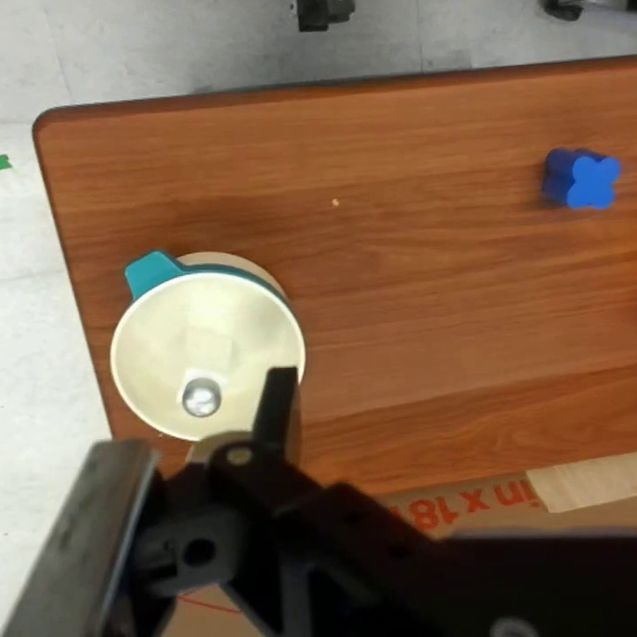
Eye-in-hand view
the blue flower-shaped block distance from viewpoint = 447 mm
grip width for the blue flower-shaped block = 48 mm
